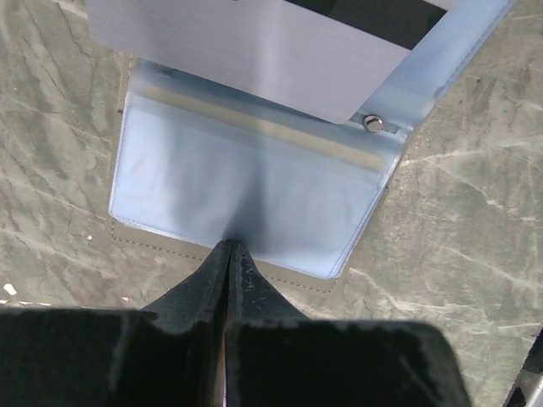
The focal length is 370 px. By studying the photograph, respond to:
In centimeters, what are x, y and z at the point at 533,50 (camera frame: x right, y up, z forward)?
(8.2, 4.8, 12.0)

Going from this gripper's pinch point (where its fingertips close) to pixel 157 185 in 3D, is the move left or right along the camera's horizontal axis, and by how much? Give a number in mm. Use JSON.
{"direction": "left", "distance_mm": 27}

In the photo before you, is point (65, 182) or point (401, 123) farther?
point (65, 182)

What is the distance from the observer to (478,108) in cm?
12.9

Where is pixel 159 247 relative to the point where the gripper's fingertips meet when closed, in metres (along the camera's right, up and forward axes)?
(-0.034, -0.001, 0.011)

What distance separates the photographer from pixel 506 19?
11.7 centimetres

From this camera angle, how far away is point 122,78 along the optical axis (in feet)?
0.420

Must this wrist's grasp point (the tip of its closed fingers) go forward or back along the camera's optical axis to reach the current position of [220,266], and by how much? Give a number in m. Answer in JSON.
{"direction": "back", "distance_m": 0.039}

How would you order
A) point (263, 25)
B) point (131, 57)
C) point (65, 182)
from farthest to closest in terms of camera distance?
point (65, 182) → point (131, 57) → point (263, 25)

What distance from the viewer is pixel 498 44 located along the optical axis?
0.120 metres

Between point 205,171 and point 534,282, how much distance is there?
145mm

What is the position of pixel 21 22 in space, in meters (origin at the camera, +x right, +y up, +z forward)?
(-0.087, 0.063, 0.121)

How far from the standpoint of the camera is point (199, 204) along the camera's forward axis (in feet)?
0.455

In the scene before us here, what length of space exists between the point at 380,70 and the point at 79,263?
151 millimetres

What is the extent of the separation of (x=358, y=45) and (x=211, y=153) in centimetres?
5.8

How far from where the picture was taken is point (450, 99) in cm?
12.8

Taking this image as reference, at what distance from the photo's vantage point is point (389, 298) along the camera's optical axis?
0.168 metres

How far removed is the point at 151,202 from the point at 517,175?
13.7cm

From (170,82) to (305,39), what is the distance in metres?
0.046

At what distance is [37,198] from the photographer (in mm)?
152

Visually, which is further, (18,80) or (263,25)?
(18,80)

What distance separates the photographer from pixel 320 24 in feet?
0.312

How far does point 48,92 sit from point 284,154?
9.1 centimetres

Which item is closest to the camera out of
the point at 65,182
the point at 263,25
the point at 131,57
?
the point at 263,25

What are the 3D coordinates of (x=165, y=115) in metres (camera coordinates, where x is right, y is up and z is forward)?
(-0.036, 0.030, 0.122)

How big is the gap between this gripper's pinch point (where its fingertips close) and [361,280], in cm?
5.9
